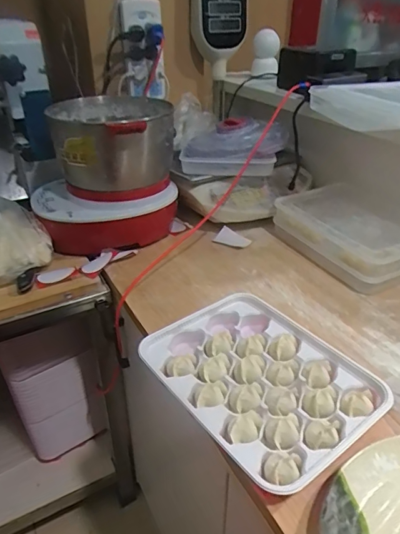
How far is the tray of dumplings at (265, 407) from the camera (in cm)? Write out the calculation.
Endpoints: (198, 310), (338, 458)
Real size ≈ 27.3 cm
Apparent size = √((338 - 198)² + (458 - 310)²) = 204 px
Focal length ≈ 420 px
Depth = focal length × real size / apparent size = 420 × 27.3 / 204 = 56.2 cm
